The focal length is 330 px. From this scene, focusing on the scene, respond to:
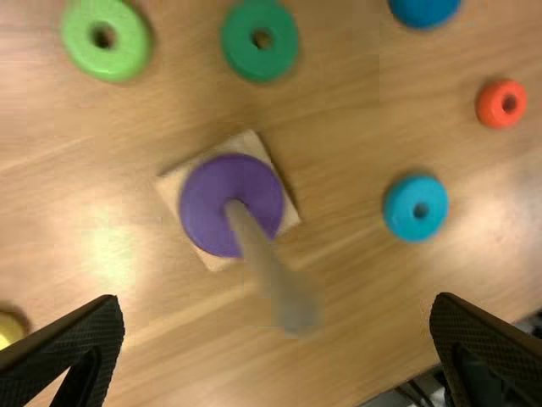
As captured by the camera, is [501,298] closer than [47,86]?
No

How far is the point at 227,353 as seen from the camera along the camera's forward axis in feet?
0.991

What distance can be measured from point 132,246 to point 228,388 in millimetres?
164

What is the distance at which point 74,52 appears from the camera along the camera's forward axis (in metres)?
0.209

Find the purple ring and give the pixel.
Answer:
(204, 208)

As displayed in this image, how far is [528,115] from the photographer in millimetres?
331

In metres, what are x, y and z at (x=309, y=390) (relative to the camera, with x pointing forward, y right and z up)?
(0.334, 0.036, -0.191)

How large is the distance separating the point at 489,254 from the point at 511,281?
2.02 inches

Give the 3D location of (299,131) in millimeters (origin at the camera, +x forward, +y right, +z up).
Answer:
(276, 21, 58)

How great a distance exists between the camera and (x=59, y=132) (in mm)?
233

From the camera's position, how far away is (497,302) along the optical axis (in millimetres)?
374

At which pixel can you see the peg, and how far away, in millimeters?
[256,242], 169 millimeters

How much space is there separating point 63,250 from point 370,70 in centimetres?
28.6

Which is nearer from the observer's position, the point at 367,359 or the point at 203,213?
the point at 203,213

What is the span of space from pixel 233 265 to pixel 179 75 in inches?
6.22

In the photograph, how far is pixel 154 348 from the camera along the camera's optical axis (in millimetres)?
284

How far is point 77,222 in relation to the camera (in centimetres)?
24.8

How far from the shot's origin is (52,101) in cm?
22.7

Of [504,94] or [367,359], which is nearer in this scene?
[504,94]
